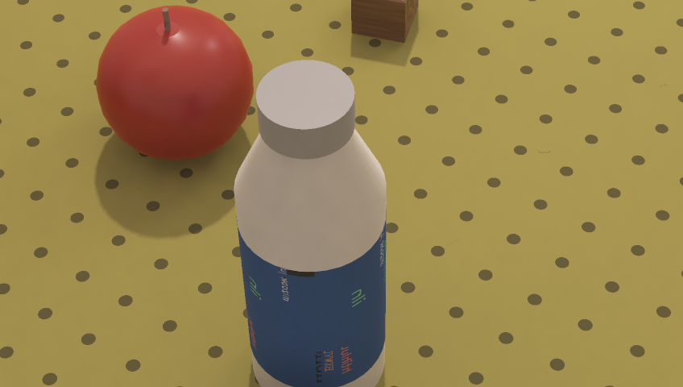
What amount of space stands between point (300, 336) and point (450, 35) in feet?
0.70

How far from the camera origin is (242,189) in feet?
1.55

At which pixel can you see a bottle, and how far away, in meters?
(312,235), 0.465 meters

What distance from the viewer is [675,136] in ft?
2.05

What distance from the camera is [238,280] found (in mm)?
578

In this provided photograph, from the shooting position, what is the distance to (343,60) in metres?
0.66

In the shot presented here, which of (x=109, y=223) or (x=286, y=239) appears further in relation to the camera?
(x=109, y=223)

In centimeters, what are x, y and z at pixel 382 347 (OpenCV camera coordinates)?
(1.5, 5.6, 53.7)

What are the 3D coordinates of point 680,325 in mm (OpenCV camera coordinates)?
(128, 50, 560)

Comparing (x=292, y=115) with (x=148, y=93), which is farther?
(x=148, y=93)

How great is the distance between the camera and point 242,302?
0.57m

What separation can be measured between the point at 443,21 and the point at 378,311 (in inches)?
8.01

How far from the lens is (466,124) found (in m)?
0.63

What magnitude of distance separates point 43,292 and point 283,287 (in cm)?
13.3

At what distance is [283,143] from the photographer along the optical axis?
448 mm

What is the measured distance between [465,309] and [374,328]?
0.06 metres

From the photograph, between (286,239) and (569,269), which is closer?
(286,239)

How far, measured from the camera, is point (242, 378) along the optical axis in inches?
21.56
